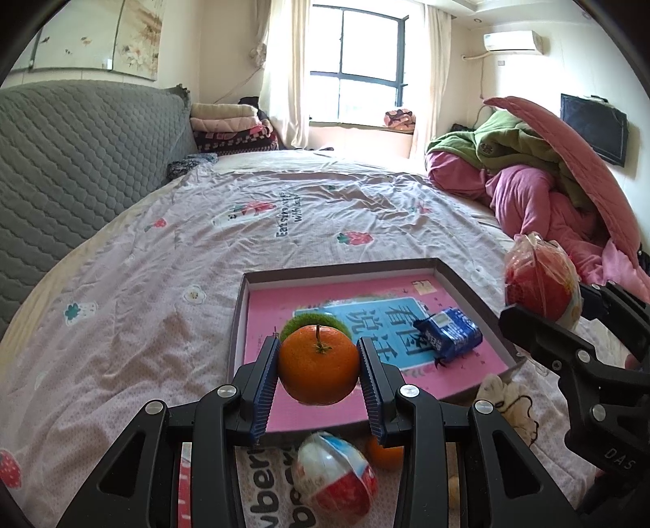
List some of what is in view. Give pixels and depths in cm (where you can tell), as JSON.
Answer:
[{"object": "tray", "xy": [345, 270], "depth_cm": 36.4}, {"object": "orange", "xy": [318, 366], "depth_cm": 9.9}, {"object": "bed", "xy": [163, 252], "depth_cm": 41.0}, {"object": "window", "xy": [358, 61]}]

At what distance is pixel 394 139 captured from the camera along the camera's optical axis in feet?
8.646

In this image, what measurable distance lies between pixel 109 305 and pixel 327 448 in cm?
37.0

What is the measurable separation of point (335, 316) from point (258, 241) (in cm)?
24.4

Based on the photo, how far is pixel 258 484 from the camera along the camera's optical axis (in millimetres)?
143

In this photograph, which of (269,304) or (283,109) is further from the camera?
(283,109)

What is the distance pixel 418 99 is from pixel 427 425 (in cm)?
347.0

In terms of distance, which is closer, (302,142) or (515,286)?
(515,286)

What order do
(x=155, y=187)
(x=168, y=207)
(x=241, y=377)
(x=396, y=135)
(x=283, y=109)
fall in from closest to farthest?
(x=241, y=377) < (x=168, y=207) < (x=155, y=187) < (x=283, y=109) < (x=396, y=135)

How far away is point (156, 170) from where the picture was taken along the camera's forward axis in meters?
0.925

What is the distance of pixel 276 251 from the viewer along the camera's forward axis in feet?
1.455

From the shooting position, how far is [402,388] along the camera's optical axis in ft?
0.260

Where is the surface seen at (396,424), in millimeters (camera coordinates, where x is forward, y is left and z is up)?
(68, -24, -47)

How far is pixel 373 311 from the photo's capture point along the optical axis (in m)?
0.315

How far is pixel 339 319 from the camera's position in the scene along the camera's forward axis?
303 mm

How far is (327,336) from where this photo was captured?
0.107m

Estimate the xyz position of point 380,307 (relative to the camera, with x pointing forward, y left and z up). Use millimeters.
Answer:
(322, -78, -38)

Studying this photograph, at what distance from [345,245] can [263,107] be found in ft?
8.026
